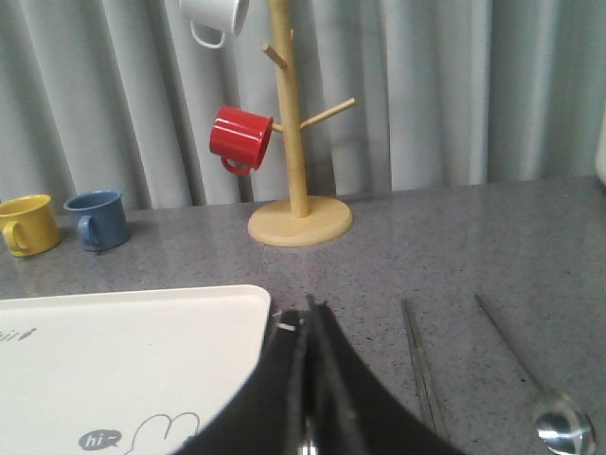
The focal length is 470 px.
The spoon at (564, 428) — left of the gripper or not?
no
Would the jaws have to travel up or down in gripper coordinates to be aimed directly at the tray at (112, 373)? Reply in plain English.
In gripper coordinates, pointing straight at the tray at (112, 373) requires the gripper to move down.
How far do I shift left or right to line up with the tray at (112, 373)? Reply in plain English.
The left/right gap between the gripper fingers and the tray measures 169 millimetres left.
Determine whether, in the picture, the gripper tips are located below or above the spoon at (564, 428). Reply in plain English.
The gripper tips appear above the spoon at (564, 428) in the picture.
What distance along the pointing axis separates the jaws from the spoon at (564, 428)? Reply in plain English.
In the pointing direction, the distance still to close between the jaws and the spoon at (564, 428) is 146 millimetres.
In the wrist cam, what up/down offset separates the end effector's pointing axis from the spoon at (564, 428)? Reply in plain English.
The gripper's vertical error to the spoon at (564, 428), expressed in its own frame, is 170 millimetres down.
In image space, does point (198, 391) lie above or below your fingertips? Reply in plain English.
In the picture, point (198, 391) is below the fingertips.
